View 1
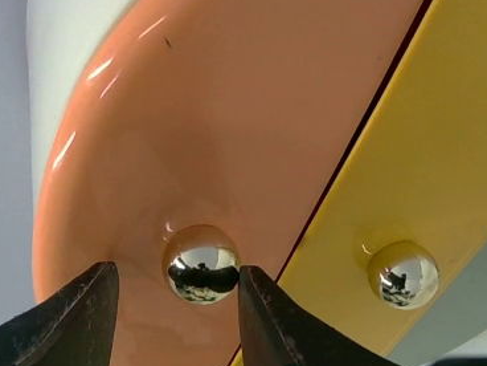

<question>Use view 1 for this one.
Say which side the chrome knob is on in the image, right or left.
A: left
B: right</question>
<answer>B: right</answer>
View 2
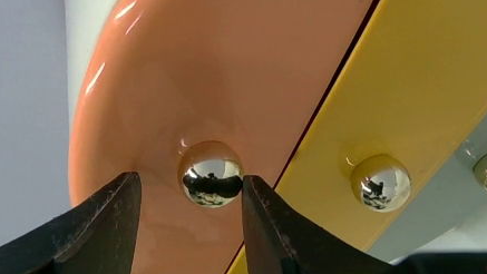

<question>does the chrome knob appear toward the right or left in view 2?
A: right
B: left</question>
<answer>A: right</answer>
